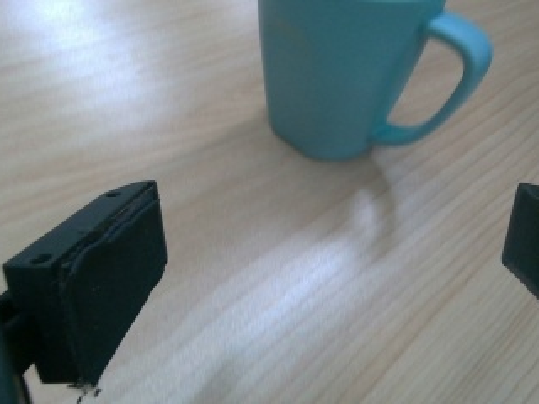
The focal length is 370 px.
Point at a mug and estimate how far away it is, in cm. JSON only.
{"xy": [351, 76], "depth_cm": 16.6}
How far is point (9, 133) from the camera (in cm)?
20.3
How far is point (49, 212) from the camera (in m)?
0.178
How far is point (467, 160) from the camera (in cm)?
23.4
